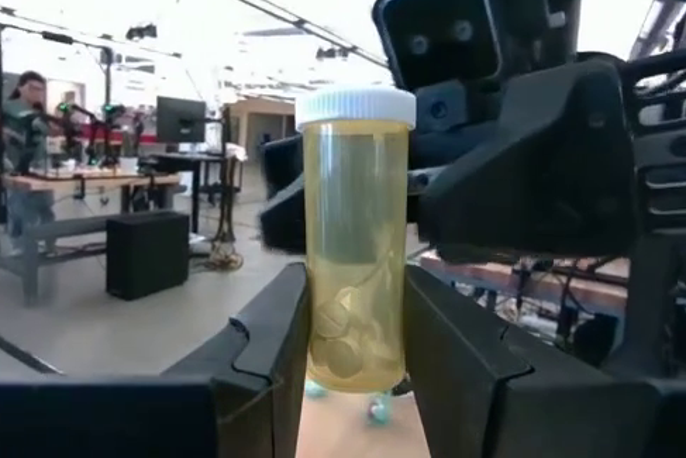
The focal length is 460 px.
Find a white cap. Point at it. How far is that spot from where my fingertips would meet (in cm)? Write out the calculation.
Where the fingertips would meet: pixel (362, 287), depth: about 11.0 cm
White cap: pixel (355, 107), depth: about 9.3 cm
Ahead = object depth - fingertip depth = 9.3 - 11.0 = -1.7 cm
Right of the fingertips: about -0.3 cm
Down from the fingertips: about -3.9 cm
Distance = sqrt(ahead^2 + right^2 + down^2) = sqrt((-1.7)^2 + (-0.3)^2 + (-3.9)^2) = 4.3 cm
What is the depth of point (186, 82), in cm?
523.2
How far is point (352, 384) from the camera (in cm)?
9.4
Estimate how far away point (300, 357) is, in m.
0.084
